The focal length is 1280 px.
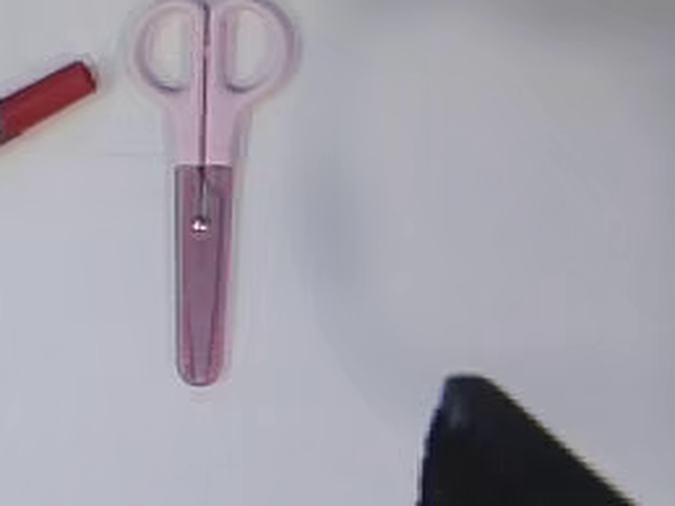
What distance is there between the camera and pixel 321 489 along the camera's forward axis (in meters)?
0.40

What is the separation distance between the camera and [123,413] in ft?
1.35

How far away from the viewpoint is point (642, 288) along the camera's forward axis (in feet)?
1.27

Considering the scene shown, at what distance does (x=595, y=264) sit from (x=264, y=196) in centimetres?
10.0

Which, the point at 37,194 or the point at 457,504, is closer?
the point at 457,504

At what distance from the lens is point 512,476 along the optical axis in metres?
0.10

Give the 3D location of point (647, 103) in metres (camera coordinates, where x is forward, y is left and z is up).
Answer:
(0.384, -0.088, 0.044)

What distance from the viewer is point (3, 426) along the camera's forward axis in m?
0.42

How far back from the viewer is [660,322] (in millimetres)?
385

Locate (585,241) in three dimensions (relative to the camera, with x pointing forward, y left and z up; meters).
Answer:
(0.388, -0.071, 0.004)

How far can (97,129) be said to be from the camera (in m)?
0.41

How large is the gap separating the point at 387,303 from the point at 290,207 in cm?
4.2

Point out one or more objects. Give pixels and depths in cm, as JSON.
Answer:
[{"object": "pink scissors", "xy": [209, 170], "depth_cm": 40.2}]

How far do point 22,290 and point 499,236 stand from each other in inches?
6.09

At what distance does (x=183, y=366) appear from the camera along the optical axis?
407 millimetres

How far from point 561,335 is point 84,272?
149mm
